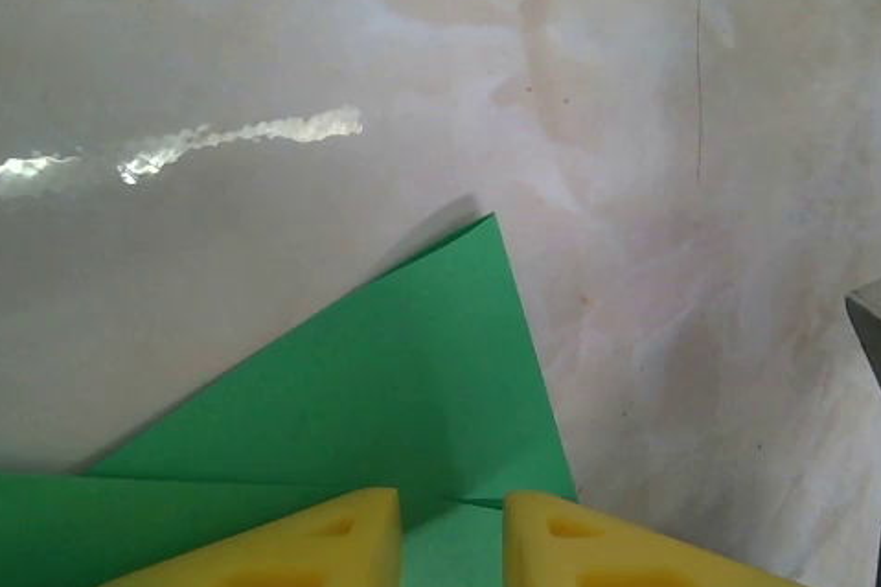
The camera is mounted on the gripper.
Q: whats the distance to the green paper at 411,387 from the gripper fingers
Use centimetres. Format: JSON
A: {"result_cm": 1.9}
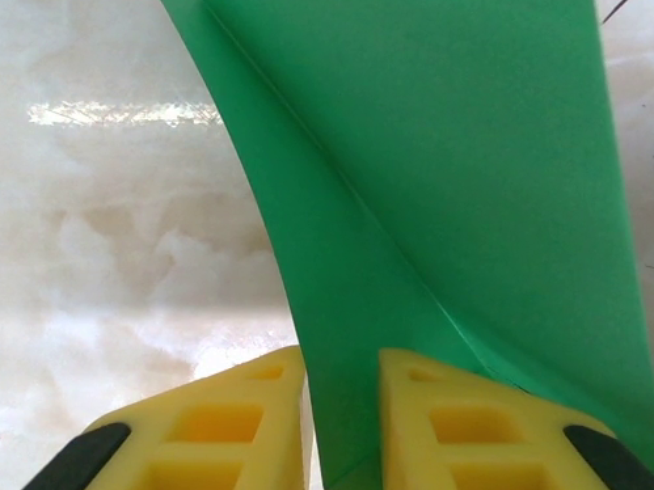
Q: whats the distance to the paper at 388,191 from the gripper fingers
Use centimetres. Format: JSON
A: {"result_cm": 3.4}
